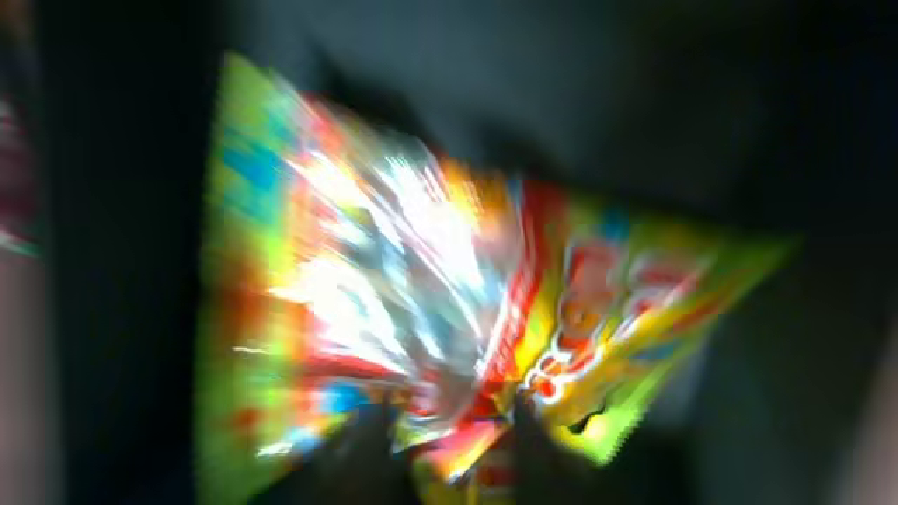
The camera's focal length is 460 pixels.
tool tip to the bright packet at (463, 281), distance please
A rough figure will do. 6 cm.
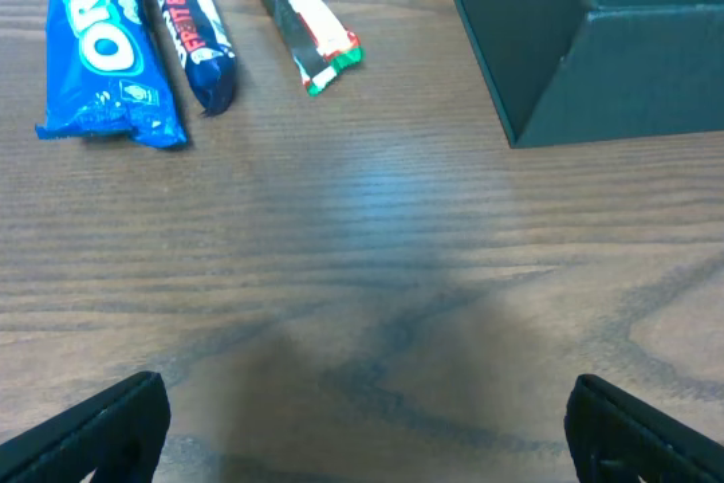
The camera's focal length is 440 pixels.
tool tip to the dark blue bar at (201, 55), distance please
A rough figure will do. 19 cm.
